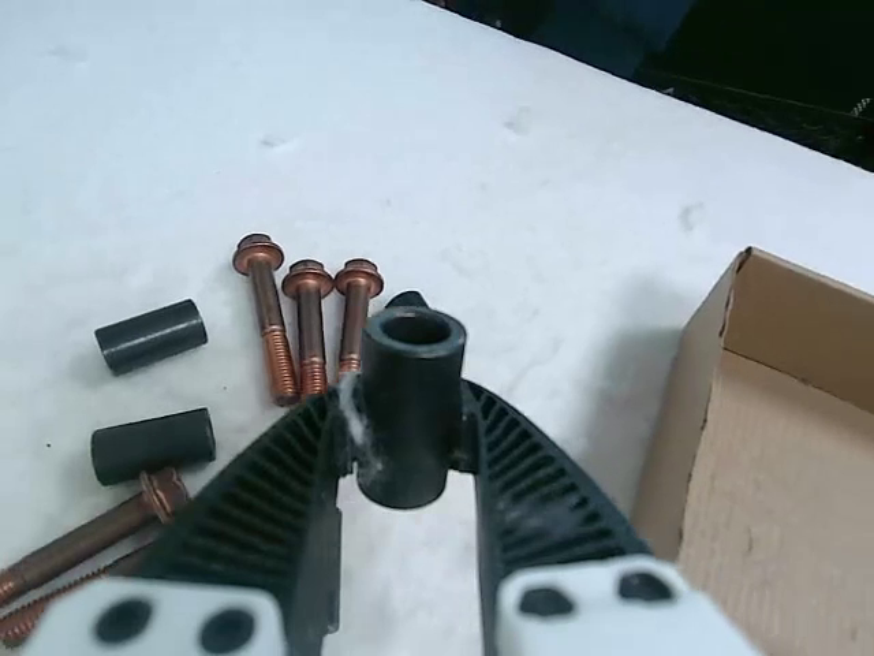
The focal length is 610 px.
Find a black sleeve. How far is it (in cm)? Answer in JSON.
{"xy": [413, 368], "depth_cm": 11.8}
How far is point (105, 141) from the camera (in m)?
0.311
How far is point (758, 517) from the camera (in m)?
0.226
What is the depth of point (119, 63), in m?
0.357
